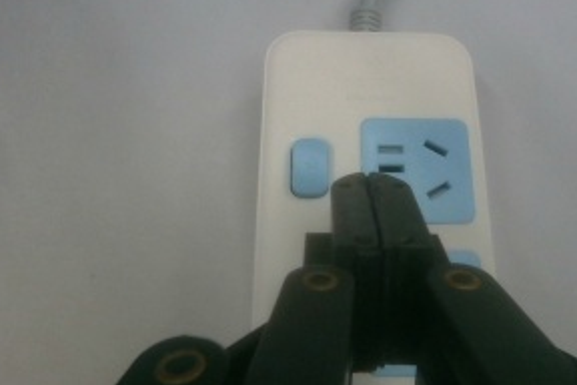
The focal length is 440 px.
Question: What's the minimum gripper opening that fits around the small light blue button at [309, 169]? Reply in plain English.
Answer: The estimated width of the small light blue button at [309, 169] is 12 millimeters.

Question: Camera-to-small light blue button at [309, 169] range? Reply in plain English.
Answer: The small light blue button at [309, 169] lies at roughly 135 millimeters from the camera.

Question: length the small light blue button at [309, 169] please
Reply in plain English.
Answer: At full length, the small light blue button at [309, 169] measures close to 19 millimeters.

